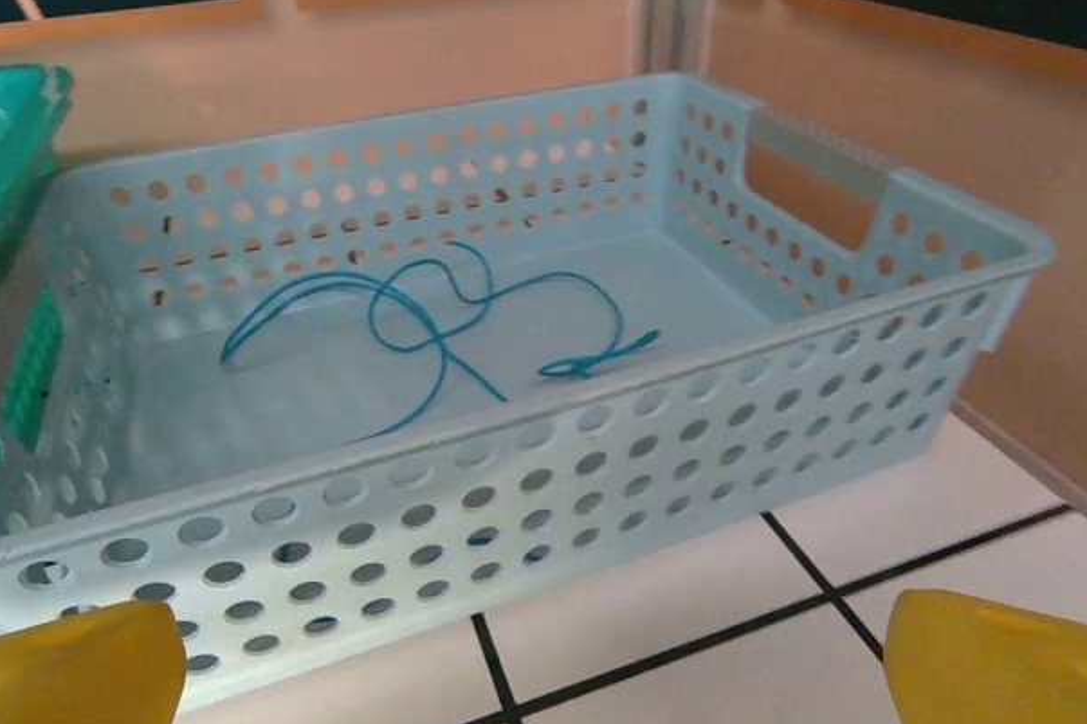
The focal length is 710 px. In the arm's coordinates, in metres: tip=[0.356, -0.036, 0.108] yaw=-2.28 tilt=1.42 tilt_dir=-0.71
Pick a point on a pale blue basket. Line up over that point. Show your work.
Pale blue basket: at (808, 364)
Spot straight below the gripper: below the picture
Error right in the picture: about 0.073 m
Error up in the picture: about 0.096 m
Picture right, in the arm's axes = (cos(yaw), sin(yaw)) = (cos(-2.28), sin(-2.28)) = (-0.651, -0.759)
Picture up, in the arm's axes = (-sin(yaw), cos(yaw)) = (0.759, -0.651)
Move = error right * picture right + error up * picture up = 0.073 * (-0.651, -0.759) + 0.096 * (0.759, -0.651) = (0.025, -0.118) m
New position = tip + move = (0.356, -0.036) + (0.025, -0.118) = (0.381, -0.154) m
Distance to move = sqrt(0.025^2 + (-0.118)^2) = 0.121 m
Lined up before moving (within 0.02 m)? 0.121 >= 0.02, so no
